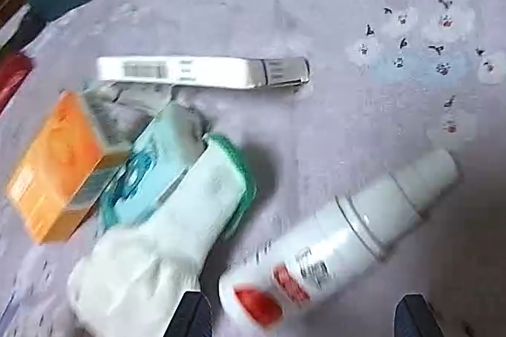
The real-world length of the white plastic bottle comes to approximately 3.9 inches.
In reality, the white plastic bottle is 1.0 inches wide.
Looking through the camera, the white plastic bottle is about 6.1 inches away.
